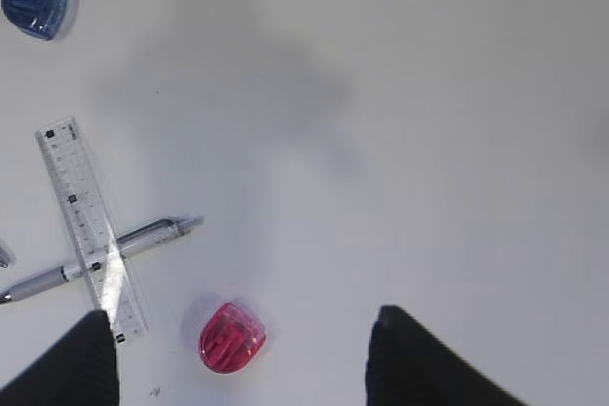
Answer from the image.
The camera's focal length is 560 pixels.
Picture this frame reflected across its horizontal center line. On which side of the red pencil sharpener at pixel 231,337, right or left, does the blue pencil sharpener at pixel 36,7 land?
left

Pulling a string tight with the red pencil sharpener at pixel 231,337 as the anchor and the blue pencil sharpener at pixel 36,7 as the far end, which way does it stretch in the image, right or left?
left

